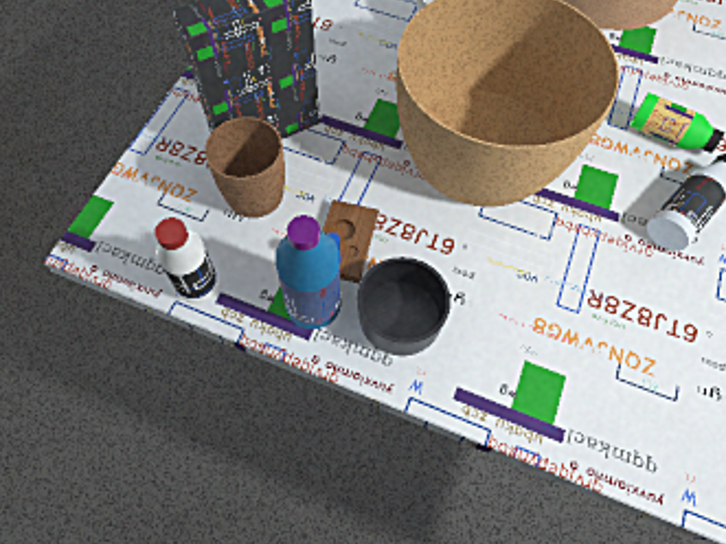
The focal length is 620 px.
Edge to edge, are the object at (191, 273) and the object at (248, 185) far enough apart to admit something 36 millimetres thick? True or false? True
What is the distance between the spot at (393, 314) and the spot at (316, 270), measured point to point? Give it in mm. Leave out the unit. 150
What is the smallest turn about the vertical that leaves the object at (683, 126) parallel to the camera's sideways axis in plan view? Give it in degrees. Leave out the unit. 32
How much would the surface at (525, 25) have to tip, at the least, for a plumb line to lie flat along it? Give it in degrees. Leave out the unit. 5
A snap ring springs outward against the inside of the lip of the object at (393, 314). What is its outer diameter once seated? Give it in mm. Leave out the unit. 91
